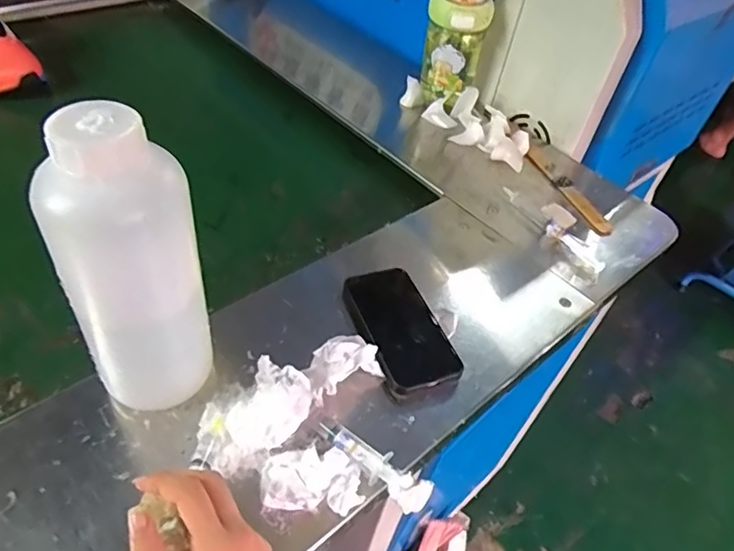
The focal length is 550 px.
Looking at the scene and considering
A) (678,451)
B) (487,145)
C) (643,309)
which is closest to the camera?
(487,145)

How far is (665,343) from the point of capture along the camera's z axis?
1.59 meters

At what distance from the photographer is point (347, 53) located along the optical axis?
1.10 metres

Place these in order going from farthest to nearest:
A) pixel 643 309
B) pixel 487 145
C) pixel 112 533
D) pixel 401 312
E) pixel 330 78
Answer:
pixel 643 309 → pixel 330 78 → pixel 487 145 → pixel 401 312 → pixel 112 533

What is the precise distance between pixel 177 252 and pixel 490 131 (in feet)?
1.89

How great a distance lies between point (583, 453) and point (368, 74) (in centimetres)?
96.2

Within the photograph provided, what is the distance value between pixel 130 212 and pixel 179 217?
1.22 inches

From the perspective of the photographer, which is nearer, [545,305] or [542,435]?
[545,305]

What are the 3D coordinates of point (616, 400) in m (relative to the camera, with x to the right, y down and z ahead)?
(0.635, 0.320, 1.401)

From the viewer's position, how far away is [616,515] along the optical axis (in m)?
1.17

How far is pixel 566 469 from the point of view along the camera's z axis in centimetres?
122.8

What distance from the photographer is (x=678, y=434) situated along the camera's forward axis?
1345 mm

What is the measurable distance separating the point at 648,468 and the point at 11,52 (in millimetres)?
1464

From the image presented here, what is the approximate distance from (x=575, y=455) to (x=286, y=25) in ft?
3.80

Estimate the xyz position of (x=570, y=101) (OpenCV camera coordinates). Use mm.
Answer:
(297, -254, 802)

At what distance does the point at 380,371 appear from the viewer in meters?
0.51

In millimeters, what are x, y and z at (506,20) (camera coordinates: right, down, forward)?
(208, -378, 815)

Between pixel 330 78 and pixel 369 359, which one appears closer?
pixel 369 359

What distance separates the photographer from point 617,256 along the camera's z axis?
673 millimetres

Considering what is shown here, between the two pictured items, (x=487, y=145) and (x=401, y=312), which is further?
(x=487, y=145)

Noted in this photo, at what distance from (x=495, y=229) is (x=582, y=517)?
800mm

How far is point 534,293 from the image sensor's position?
621 mm

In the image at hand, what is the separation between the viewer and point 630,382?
145.2cm
